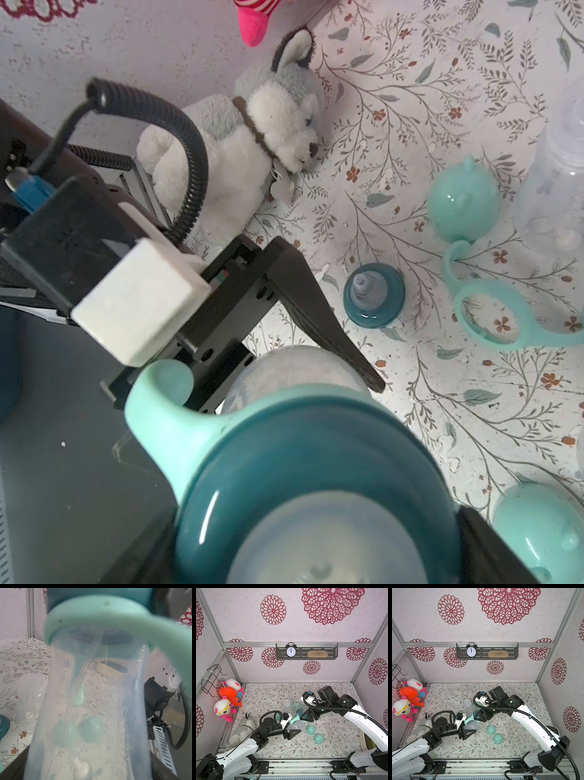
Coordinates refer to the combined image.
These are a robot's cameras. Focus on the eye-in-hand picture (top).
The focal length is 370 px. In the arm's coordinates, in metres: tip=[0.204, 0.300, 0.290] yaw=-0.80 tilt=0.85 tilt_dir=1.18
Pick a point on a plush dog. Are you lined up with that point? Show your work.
Plush dog: pixel (252, 130)
Going straight down, the gripper lands at: (320, 531)
Gap right in the picture ~ -0.174 m
Gap up in the picture ~ 0.343 m
Picture right, in the arm's axes = (cos(yaw), sin(yaw)) = (cos(-0.80), sin(-0.80)) = (0.697, -0.717)
Picture up, in the arm's axes = (-sin(yaw), cos(yaw)) = (0.717, 0.697)
Move = gap right * picture right + gap up * picture up = -0.174 * (0.697, -0.717) + 0.343 * (0.717, 0.697) = (0.125, 0.364) m
Goal = tip + move = (0.204, 0.300) + (0.125, 0.364) = (0.329, 0.664) m
Length of the move = sqrt(0.125**2 + 0.364**2) = 0.385 m
Lined up (within 0.02 m)? 0.385 >= 0.02, so no
